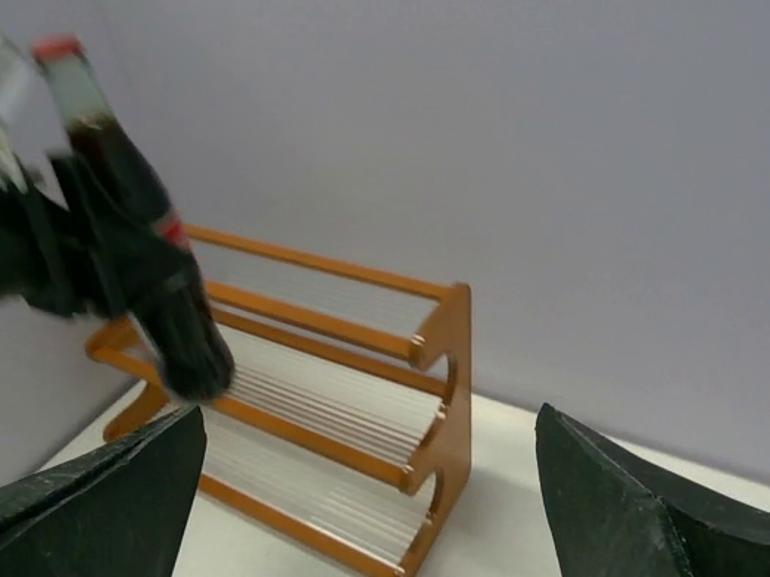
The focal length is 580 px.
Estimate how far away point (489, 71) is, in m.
0.568
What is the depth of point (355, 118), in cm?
67.5
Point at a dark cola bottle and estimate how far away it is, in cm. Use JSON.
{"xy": [196, 364], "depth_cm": 45.2}
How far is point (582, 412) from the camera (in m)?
0.781
